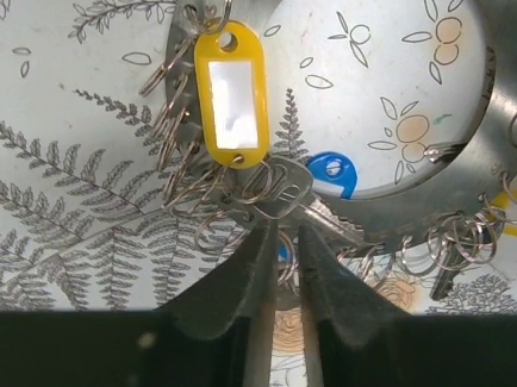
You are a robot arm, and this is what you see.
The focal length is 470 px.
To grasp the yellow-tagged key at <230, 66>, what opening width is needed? Around 2.1 cm.
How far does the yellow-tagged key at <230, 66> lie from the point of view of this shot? Around 14.6 cm.
